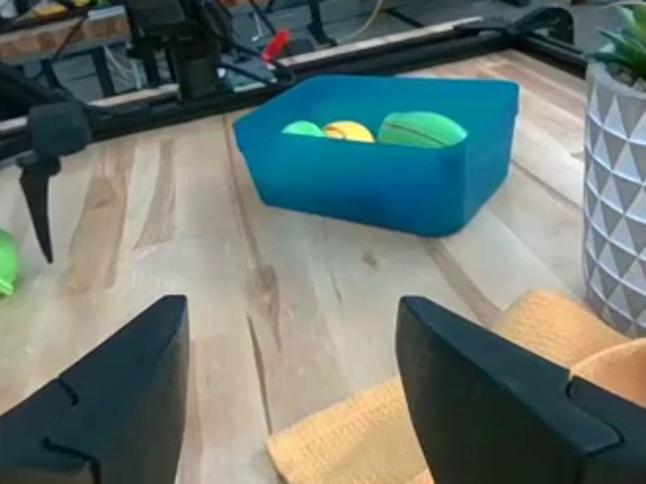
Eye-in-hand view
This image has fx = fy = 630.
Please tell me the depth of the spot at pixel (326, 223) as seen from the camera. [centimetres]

I'd say 46.9 cm.

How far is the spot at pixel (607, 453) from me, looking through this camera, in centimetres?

6.5 cm from the camera.

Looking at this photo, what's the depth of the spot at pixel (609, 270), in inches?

12.5 in or so.

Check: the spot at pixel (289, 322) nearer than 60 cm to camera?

yes

